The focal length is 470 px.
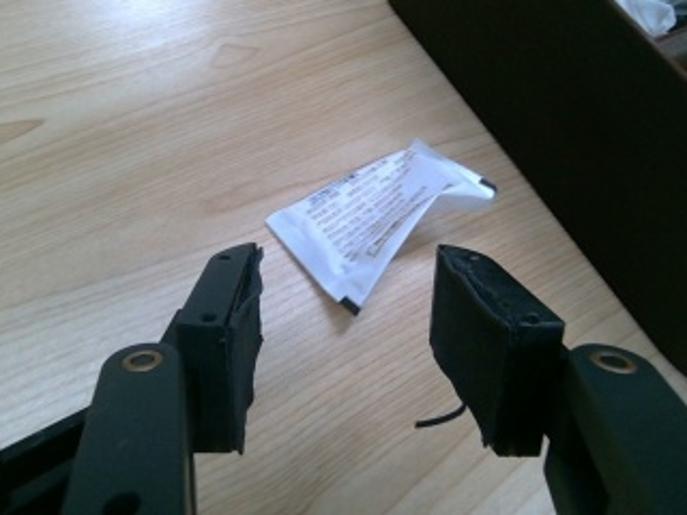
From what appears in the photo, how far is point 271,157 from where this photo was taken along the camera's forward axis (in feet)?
0.534

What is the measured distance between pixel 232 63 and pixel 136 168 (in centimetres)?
5.9

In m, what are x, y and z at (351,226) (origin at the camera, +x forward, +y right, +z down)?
(0.156, 0.002, -0.010)

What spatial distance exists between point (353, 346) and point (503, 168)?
0.313ft

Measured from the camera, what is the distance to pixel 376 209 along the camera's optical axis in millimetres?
159

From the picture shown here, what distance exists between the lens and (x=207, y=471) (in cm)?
12.0

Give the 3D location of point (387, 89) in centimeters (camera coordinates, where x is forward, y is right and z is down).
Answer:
(18.9, 1.7, -6.8)

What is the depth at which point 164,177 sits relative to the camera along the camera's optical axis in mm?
150

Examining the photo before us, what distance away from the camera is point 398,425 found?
0.137 meters

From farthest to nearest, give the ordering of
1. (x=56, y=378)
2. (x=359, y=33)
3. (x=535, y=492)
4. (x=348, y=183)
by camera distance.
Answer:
(x=359, y=33), (x=348, y=183), (x=535, y=492), (x=56, y=378)

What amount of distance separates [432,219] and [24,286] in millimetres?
132

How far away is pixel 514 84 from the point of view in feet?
0.566

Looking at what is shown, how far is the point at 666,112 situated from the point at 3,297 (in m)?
0.193

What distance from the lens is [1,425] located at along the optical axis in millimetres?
112

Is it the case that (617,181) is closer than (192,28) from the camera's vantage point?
Yes

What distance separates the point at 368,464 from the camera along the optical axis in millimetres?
131

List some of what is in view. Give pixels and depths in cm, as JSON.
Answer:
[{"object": "white sachet", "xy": [368, 219], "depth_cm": 15.8}]

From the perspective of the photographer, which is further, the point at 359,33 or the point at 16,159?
the point at 359,33
